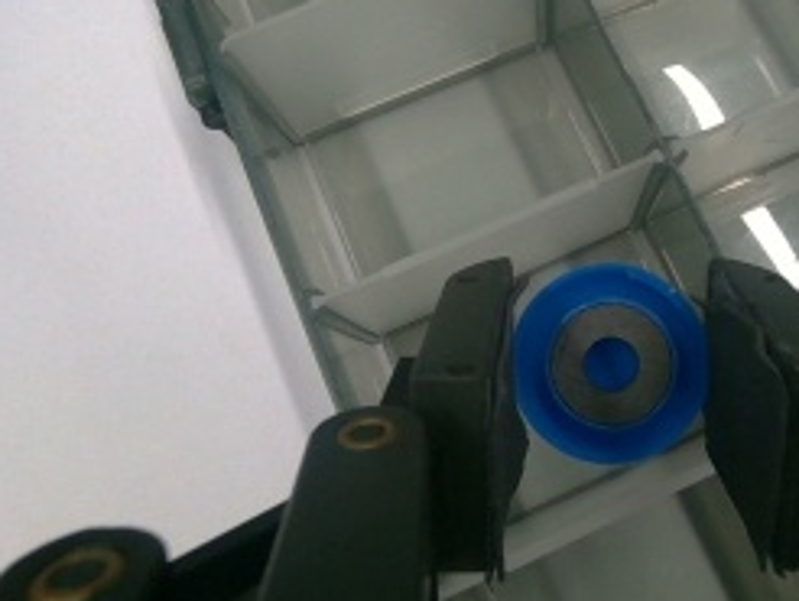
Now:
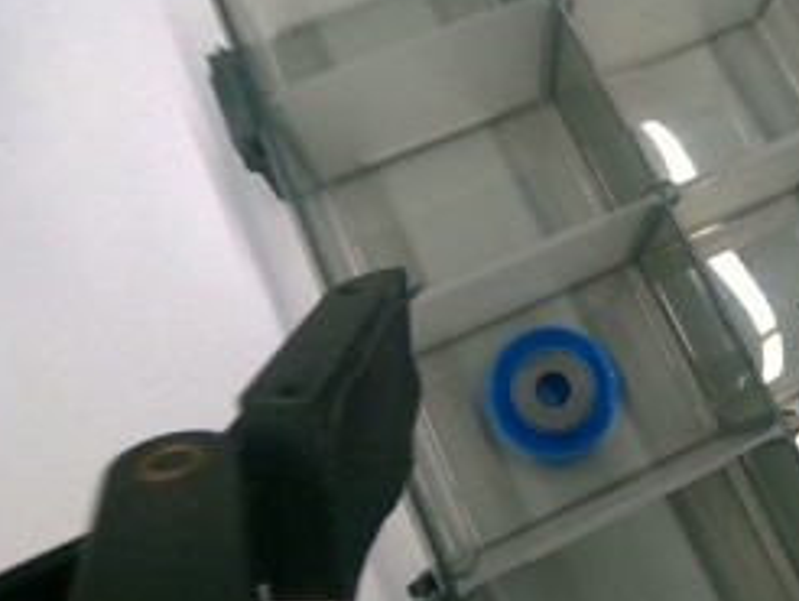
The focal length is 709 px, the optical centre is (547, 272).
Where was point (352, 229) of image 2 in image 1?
[330, 192]
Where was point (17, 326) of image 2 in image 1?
out of view
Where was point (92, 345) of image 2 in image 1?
[56, 318]
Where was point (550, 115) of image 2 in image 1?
[548, 60]
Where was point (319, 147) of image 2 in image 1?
[288, 100]
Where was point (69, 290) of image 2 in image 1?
[31, 259]
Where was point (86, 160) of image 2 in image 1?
[45, 117]
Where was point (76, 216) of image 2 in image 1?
[36, 177]
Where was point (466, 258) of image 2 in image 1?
[455, 221]
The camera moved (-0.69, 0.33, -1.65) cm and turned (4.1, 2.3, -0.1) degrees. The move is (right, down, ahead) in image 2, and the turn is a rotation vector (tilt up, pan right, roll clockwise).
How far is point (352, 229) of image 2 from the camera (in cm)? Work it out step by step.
In image 1: (330, 192)
Lens distortion: small
Corrected for the turn = (330, 192) rotated by (-4.1, -2.3, 0.1) degrees = (300, 242)
Parallax in x = 300 − 352 = -52 px
Pixels from centre = 300 − 547 = -247 px
Depth = (focal length × move right − pixels from centre × move ahead) ÷ parallax = (709 × (-0.69) − (-247) × (-1.65)) ÷ (-52) = (-489.21 − 407.55) ÷ (-52) = -896.76 ÷ (-52) = 17.2 cm
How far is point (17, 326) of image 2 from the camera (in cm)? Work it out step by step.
In image 1: out of view, so can't triangulate
Estimated depth ≈ 16.4 cm
